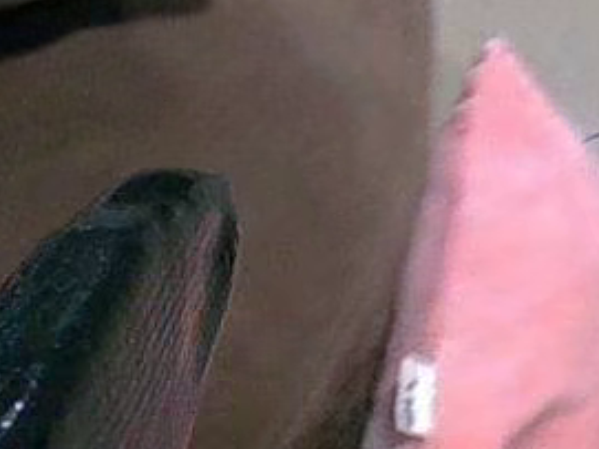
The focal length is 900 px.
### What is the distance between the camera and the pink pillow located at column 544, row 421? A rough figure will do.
Approx. 376 millimeters

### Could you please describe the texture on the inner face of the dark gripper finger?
It has fine, parallel ridges running along it.

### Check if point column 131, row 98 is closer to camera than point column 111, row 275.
No

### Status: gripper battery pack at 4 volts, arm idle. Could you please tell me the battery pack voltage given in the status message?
4 volts

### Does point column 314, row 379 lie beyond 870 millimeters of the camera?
No

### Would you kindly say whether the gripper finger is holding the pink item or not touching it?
Not touching it

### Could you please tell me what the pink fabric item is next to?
It is next to a large brown surface.

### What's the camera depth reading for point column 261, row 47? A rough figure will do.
Approx. 407 millimeters

